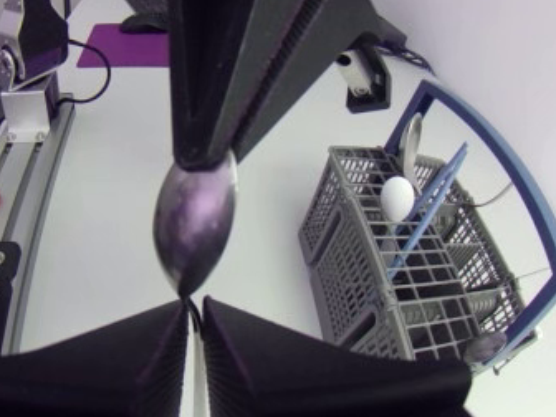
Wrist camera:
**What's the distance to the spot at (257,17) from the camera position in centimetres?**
7.4 cm from the camera.

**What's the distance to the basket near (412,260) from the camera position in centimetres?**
28.3 cm from the camera.

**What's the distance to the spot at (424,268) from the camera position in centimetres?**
26.7 cm from the camera.

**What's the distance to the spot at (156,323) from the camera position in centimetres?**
7.2 cm from the camera.

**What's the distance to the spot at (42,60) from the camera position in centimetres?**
32.2 cm from the camera.

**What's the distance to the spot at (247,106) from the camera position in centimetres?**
8.0 cm from the camera.

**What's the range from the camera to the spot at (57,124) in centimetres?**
That's 40.2 cm.

